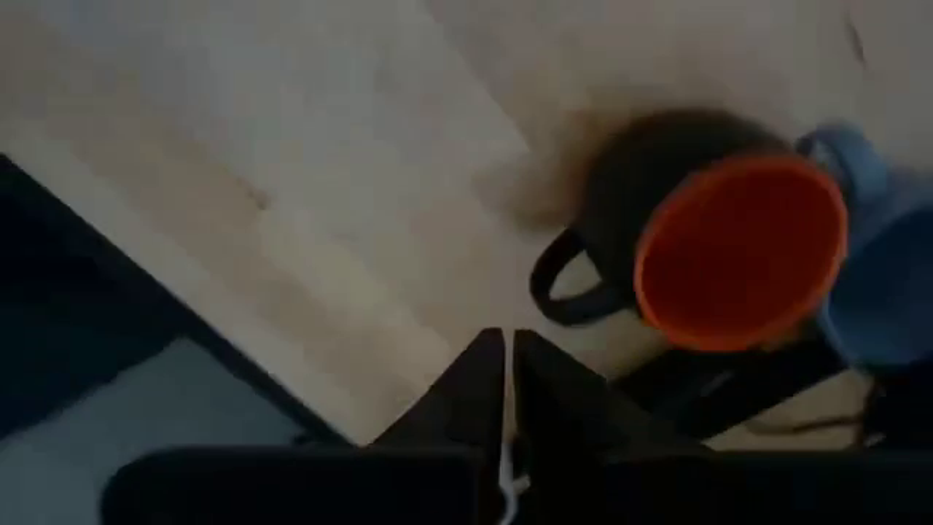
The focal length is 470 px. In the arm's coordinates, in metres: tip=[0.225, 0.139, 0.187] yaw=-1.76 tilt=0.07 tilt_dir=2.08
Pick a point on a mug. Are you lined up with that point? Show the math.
Mug: at (876, 311)
Where the gripper would land: (504, 169)
Gap right in the picture ≈ 0.210 m
Gap up in the picture ≈ -0.067 m
Picture right, in the arm's axes = (cos(yaw), sin(yaw)) = (cos(-1.76), sin(-1.76)) = (-0.188, -0.982)
Picture up, in the arm's axes = (-sin(yaw), cos(yaw)) = (0.982, -0.188)
Move = gap right * picture right + gap up * picture up = 0.210 * (-0.188, -0.982) + (-0.067) * (0.982, -0.188) = (-0.105, -0.194) m
Target = tip + move = (0.225, 0.139) + (-0.105, -0.194) = (0.120, -0.055) m
Distance to move = sqrt((-0.105)^2 + (-0.194)^2) = 0.221 m
Lined up (within 0.02 m)? 0.221 >= 0.02, so no
